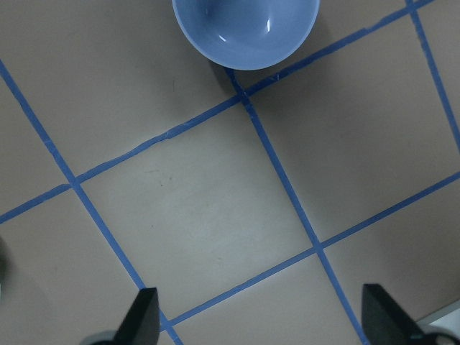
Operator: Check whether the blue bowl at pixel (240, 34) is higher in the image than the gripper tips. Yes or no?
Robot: yes
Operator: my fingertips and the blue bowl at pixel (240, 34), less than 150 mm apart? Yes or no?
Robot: no
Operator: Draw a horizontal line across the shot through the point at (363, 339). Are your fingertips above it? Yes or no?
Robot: yes
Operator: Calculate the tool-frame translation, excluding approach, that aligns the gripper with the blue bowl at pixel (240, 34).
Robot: left: 4 mm, up: 195 mm
